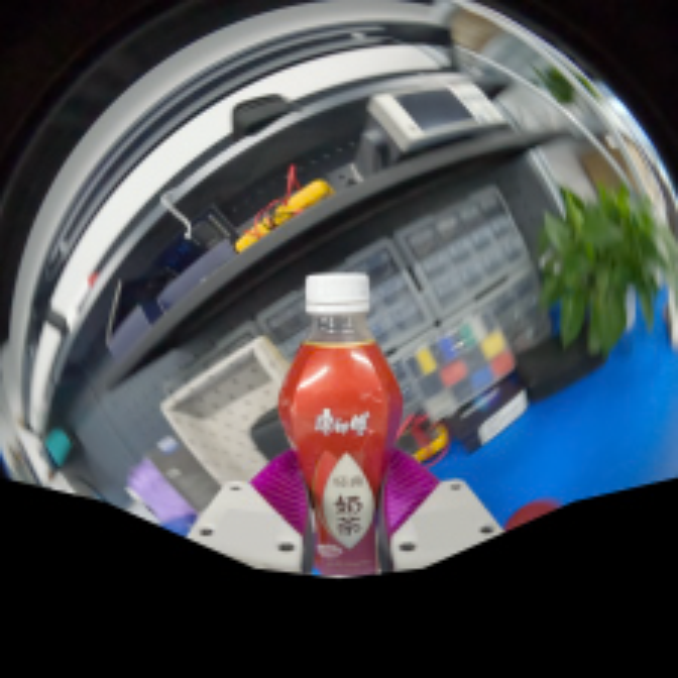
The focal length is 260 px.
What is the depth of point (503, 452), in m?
0.34
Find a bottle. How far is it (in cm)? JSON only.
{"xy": [340, 407], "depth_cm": 9.2}
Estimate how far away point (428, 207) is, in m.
0.58
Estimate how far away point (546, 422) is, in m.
0.33
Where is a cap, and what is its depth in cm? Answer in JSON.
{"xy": [331, 292], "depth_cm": 9.8}
